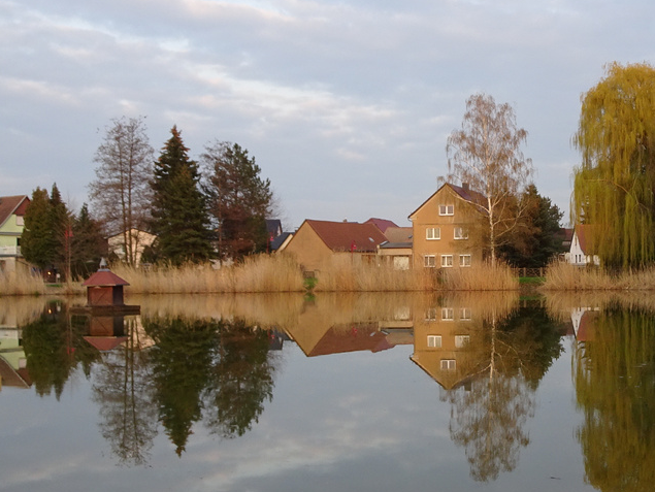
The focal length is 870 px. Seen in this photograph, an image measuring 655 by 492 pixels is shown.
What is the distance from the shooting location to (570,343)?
12.9 m

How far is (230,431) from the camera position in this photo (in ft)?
22.2

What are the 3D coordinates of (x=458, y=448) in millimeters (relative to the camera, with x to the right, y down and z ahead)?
(898, 1387, 5869)

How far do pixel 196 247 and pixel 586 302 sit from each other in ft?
85.2

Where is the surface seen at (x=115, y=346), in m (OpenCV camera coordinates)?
(-3.29, 1.61, 14.52)

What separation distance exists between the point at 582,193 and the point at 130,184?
23277 mm

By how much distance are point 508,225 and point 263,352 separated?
1305 inches

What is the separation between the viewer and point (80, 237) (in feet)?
176

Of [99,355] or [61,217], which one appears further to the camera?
[61,217]

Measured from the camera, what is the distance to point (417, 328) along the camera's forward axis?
17433 millimetres

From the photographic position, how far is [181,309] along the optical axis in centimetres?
2595

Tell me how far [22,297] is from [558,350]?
2787 centimetres

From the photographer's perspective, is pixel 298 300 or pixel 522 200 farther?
pixel 522 200

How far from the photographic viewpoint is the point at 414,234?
5729 cm

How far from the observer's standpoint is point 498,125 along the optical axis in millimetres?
42677

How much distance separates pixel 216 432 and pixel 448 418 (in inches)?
72.2

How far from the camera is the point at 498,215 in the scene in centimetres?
4354

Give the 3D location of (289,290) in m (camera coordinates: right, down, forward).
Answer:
(-1.50, 1.92, 37.85)

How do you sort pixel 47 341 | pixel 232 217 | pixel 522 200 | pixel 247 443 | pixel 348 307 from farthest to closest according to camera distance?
pixel 232 217 → pixel 522 200 → pixel 348 307 → pixel 47 341 → pixel 247 443

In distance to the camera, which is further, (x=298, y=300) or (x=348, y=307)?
(x=298, y=300)

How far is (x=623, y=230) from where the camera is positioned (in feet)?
110

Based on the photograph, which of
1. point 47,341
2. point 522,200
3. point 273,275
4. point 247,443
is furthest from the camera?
point 522,200

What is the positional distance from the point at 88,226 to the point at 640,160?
3417cm
